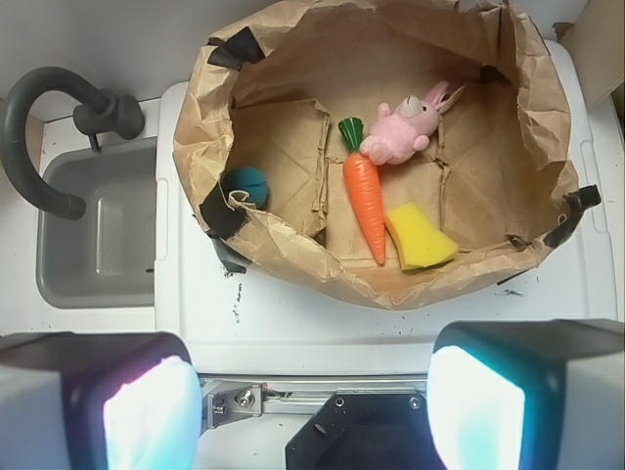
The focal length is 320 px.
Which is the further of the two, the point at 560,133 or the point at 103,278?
the point at 103,278

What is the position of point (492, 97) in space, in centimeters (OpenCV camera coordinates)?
(17.2, -12.5, 27.2)

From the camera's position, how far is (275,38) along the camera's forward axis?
0.219 metres

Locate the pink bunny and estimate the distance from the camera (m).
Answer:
[407,125], 0.262 m

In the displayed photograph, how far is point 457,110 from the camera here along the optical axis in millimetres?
277

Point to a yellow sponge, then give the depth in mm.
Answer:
[422, 237], 253 mm

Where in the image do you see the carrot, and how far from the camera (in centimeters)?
(364, 206), 27.1 centimeters

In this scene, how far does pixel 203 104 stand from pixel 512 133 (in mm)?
252

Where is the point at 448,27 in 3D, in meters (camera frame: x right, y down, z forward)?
(0.111, -0.156, 0.226)

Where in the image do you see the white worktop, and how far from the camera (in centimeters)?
[293,323], 28.4 centimeters

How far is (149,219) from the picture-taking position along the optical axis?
1.109 feet

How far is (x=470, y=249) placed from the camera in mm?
266

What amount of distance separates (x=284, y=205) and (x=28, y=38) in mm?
280

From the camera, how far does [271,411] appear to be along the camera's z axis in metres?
0.275

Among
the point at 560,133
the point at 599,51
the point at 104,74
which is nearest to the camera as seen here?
the point at 560,133

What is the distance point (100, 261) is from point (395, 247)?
12.11 inches

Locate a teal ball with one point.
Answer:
(246, 185)

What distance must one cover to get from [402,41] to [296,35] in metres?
0.106

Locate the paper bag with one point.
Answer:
(293, 251)

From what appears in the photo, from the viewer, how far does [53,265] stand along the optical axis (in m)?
0.350

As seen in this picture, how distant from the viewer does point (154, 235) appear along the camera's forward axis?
334mm

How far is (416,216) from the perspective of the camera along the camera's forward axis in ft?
0.846
